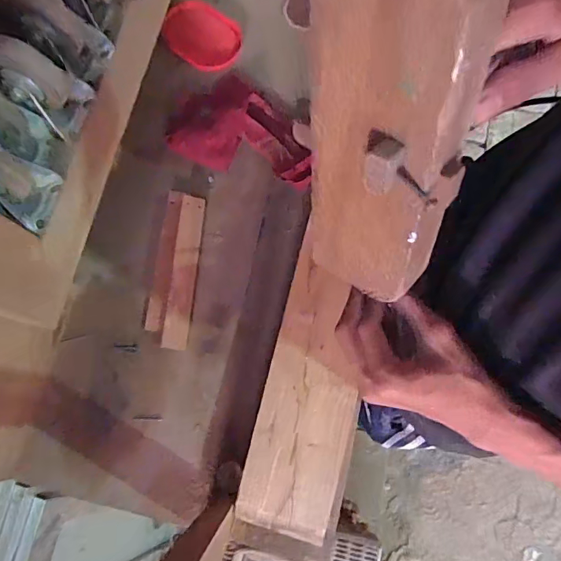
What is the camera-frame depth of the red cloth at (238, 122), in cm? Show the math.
Opposite edges: (186, 101), (309, 183)
Physical size parallel to the image plane ~ 23.2 cm
Size in pixels = sqrt((309 - 186)**2 + (183 - 101)**2) = 148 px
Focal length ~ 450 px
Depth = focal length * physical size / size in pixels = 450 * 23.2 / 148 = 70.5 cm
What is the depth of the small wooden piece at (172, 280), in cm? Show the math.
Opposite edges: (190, 195), (164, 348)
Physical size parallel to the image plane ~ 23.4 cm
Size in pixels = sqrt((190 - 164)**2 + (348 - 195)**2) = 155 px
Depth = focal length * physical size / size in pixels = 450 * 23.4 / 155 = 67.9 cm
